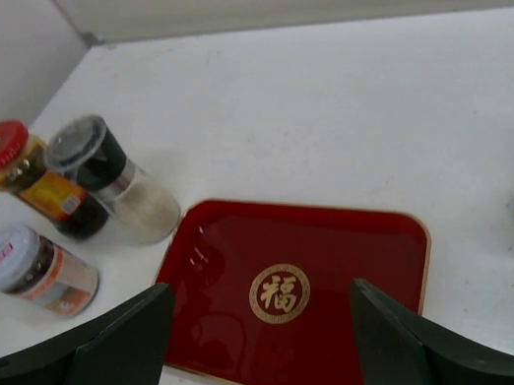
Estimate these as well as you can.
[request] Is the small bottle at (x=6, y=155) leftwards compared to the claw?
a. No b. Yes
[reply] b
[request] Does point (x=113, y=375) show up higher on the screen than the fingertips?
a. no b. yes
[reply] a
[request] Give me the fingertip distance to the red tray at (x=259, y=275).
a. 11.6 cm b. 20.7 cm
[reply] b
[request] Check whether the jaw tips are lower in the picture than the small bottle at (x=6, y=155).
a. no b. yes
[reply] b
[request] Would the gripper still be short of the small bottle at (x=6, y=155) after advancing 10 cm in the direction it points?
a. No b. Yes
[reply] b
